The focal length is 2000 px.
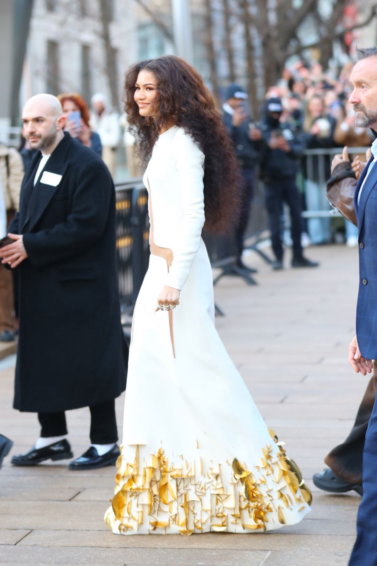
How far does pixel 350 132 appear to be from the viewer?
29.3 meters

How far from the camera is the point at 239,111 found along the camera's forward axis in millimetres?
22766

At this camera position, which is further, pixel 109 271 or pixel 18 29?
pixel 18 29

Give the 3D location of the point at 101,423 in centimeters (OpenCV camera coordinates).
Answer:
(-45, 72, 1027)

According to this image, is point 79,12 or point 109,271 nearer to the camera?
point 109,271

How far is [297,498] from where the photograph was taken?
793 cm

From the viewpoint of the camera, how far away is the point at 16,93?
33031mm

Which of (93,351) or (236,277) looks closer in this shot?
(93,351)

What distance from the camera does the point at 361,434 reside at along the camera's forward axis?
8.66 m

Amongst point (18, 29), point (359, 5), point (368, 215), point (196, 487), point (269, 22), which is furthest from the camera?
point (359, 5)

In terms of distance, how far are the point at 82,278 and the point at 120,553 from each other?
7.94ft

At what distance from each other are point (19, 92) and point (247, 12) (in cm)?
1669

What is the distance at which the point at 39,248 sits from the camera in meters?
9.71

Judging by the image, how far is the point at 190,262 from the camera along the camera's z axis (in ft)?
25.2

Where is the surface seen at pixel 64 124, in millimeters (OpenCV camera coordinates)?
(-628, -803, 10086)

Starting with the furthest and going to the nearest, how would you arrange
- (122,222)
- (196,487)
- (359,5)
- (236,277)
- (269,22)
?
(359,5) → (269,22) → (236,277) → (122,222) → (196,487)

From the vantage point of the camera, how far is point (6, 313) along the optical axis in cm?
1675

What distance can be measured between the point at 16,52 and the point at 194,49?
33720 millimetres

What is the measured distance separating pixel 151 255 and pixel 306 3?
46830mm

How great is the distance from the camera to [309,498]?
809 centimetres

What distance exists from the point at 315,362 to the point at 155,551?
7453mm

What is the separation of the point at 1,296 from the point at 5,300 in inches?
1.9

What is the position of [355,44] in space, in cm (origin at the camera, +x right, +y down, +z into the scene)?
(65, -93, 776)
